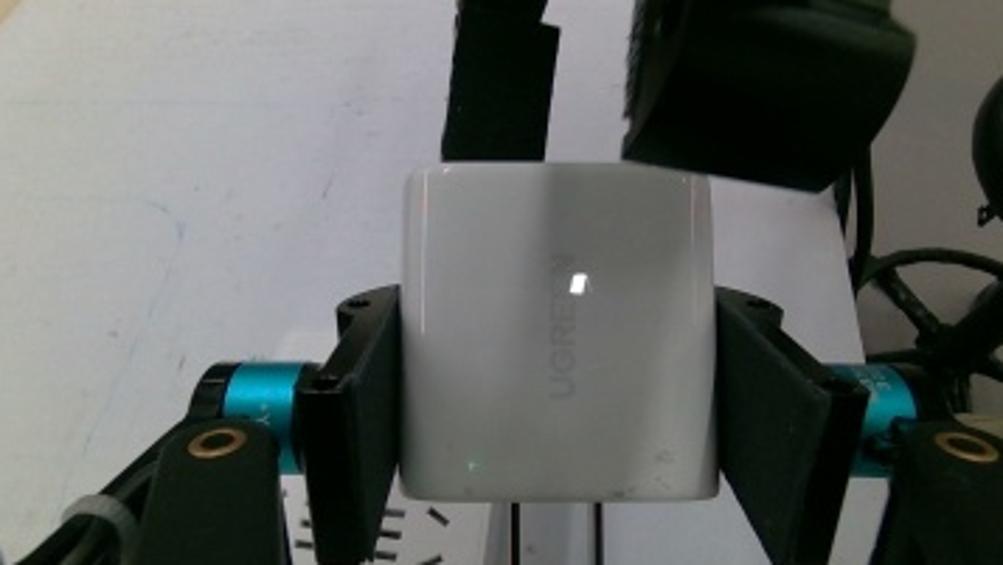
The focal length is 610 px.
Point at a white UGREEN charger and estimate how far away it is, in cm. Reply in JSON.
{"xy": [560, 304], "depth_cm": 7.8}
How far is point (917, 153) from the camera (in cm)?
108.4
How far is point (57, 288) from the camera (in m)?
0.282
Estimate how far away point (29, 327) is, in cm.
27.2
